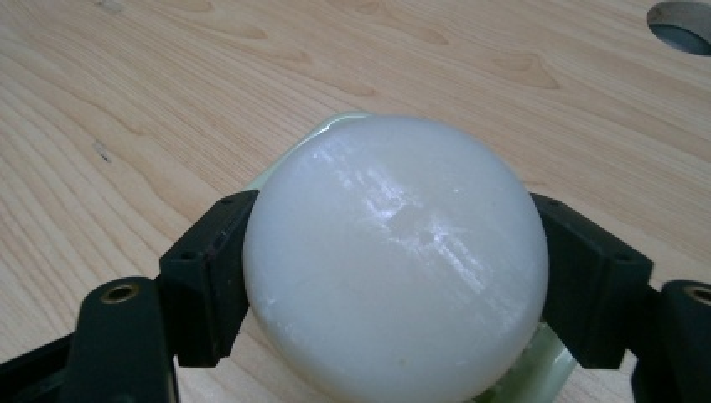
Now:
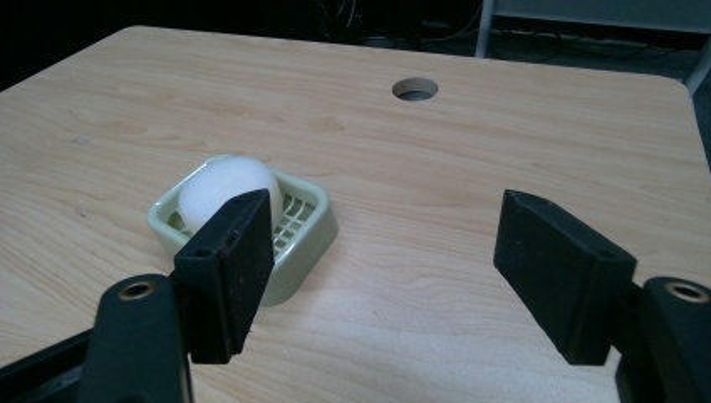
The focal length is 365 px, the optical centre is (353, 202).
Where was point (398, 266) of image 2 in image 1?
out of view
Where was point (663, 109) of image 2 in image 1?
out of view
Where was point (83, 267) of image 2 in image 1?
[100, 271]
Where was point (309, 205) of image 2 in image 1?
hidden
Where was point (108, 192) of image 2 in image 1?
[147, 120]
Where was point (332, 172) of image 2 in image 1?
[544, 180]
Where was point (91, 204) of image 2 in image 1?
[120, 138]
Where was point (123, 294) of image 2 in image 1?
on the gripper
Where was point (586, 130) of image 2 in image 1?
out of view
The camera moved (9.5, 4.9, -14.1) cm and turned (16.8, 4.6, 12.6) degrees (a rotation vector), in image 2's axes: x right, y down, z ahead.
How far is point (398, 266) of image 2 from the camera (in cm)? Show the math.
Match in image 1: out of view, so can't triangulate
Depth by eye ~ 24.6 cm
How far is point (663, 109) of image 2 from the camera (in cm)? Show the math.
Match in image 1: out of view, so can't triangulate
Depth by eye ~ 33.2 cm
